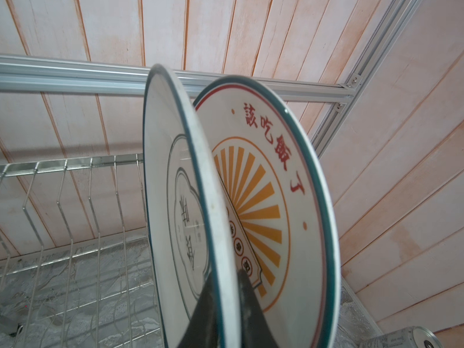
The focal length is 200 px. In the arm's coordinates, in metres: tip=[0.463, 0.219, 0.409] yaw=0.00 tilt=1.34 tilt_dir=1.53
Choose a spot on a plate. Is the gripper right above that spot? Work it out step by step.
Plate: at (282, 223)
Where the gripper would land: below the image
Gap right in the image ≈ 0.029 m
Gap up in the image ≈ 0.022 m
Image right, in the arm's axes = (cos(yaw), sin(yaw)) = (cos(0.00), sin(0.00)) = (1.000, 0.000)
Image up, in the arm's axes = (-sin(yaw), cos(yaw)) = (0.000, 1.000)
Move = gap right · image right + gap up · image up = 0.029 · (1.000, 0.000) + 0.022 · (0.000, 1.000) = (0.029, 0.022) m
Target = tip + move = (0.463, 0.219) + (0.029, 0.022) = (0.492, 0.241) m
Distance to move = √(0.029² + 0.022²) = 0.036 m
Lined up (within 0.02 m)? 0.036 ≥ 0.02, so no
